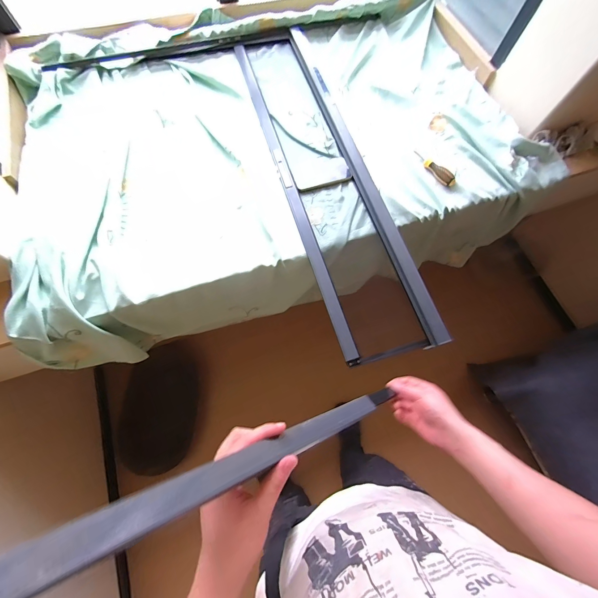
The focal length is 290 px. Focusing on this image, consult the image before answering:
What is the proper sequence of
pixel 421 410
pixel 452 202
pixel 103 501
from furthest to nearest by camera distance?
pixel 103 501 → pixel 452 202 → pixel 421 410

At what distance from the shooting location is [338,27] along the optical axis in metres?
1.041

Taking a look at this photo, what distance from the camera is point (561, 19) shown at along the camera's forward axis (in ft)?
2.891

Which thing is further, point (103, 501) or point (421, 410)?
point (103, 501)

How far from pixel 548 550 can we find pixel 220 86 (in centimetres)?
124.8

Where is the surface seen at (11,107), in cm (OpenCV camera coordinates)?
(-80.6, -53.7, 81.5)

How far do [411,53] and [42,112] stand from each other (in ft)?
3.823

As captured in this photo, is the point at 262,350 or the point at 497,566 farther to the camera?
the point at 262,350

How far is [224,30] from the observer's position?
97.6cm

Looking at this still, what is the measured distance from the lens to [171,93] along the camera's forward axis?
0.902 metres

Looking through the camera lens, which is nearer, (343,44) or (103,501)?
(343,44)

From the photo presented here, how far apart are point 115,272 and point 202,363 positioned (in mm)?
747

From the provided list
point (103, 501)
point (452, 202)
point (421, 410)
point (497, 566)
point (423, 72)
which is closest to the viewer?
point (497, 566)

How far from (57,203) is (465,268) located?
5.919 feet

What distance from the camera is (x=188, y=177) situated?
0.808 meters

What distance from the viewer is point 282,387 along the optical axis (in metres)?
1.418

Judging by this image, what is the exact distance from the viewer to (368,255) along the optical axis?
1.041 meters

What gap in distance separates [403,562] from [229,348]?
1.153 meters

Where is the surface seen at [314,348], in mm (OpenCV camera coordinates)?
(76, 246, 1435)

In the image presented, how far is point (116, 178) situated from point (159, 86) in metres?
0.363

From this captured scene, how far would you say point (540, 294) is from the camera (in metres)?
1.559

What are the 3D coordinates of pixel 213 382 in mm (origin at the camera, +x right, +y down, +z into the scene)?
(-396, 384, 1345)

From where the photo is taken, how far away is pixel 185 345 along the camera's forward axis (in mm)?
1328
